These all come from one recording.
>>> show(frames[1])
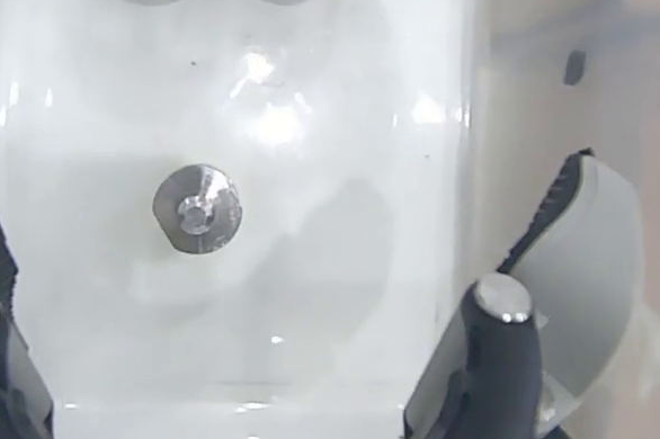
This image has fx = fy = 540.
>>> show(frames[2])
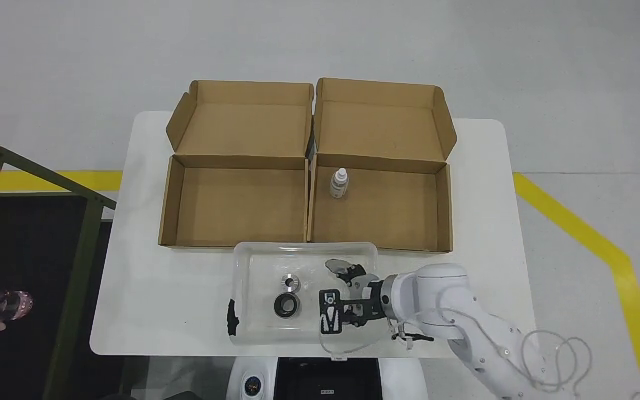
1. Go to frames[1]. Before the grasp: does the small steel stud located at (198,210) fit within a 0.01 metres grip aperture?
no
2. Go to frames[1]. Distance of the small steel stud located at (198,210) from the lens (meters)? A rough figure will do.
0.15 metres
